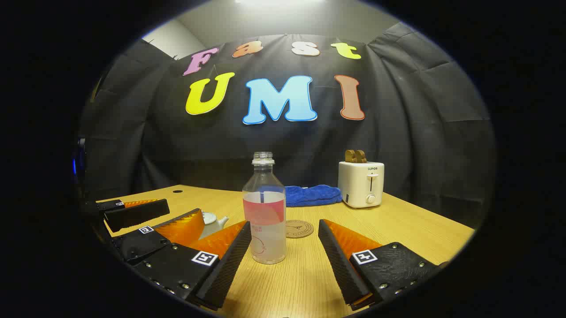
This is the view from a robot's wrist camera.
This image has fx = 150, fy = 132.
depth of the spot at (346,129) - 53.7 centimeters.
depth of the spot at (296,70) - 54.6 centimeters.
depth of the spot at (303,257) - 16.3 centimeters.
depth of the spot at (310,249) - 18.4 centimeters.
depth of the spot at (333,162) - 55.1 centimeters.
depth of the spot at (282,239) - 15.3 centimeters.
